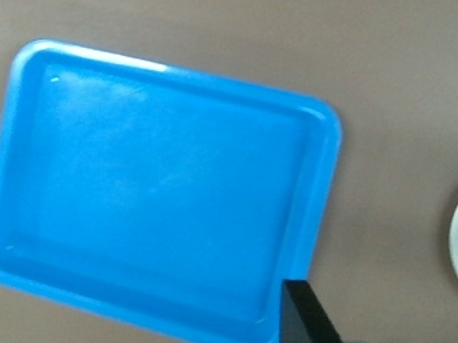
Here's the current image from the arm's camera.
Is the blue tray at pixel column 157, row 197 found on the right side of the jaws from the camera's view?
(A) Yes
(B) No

A

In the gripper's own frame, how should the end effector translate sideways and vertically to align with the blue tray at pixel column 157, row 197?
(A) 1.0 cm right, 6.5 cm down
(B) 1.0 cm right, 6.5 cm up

A

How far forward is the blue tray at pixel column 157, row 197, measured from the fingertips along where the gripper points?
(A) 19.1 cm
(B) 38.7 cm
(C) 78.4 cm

B

